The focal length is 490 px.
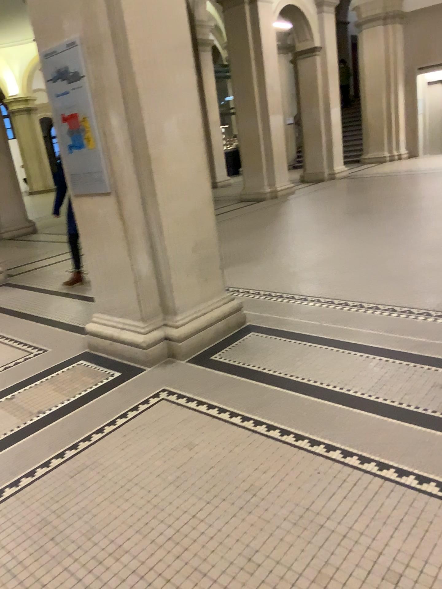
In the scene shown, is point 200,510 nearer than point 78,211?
Yes

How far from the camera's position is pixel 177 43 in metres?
3.13

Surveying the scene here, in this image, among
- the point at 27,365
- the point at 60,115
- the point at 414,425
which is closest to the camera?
the point at 414,425

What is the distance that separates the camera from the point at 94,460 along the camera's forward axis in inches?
92.5

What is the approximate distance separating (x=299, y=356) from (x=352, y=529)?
4.76 ft

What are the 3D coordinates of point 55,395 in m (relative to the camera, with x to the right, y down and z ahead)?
(-1.04, 0.68, 3.08)

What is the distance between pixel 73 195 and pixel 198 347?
1353 mm

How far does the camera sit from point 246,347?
3371 mm

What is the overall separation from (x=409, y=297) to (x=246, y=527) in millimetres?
2606

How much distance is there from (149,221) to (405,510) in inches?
86.9

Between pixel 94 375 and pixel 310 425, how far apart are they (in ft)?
5.18

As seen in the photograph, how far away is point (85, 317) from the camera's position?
4.58 m

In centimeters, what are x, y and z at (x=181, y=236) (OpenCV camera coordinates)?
(-26, -35, 334)

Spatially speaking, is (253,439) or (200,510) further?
(253,439)

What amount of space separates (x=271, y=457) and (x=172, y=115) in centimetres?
221

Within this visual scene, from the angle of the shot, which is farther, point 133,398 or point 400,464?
point 133,398

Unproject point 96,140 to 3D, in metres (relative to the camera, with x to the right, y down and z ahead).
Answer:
(-0.77, -0.92, 3.03)

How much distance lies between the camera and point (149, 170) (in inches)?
122

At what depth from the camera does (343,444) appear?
2209 millimetres

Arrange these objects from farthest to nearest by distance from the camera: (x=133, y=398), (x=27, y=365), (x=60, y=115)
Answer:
(x=27, y=365), (x=60, y=115), (x=133, y=398)

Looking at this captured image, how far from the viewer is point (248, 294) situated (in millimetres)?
4438

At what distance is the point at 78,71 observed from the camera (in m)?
2.95

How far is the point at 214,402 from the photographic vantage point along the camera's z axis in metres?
2.72
